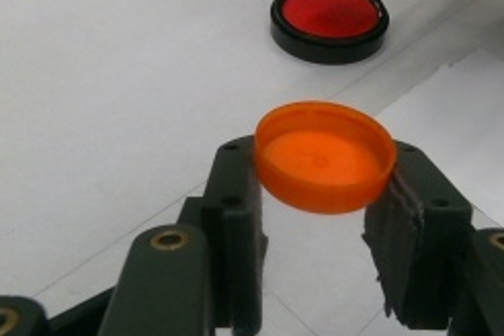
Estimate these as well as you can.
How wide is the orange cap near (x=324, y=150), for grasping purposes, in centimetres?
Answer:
3.3 centimetres
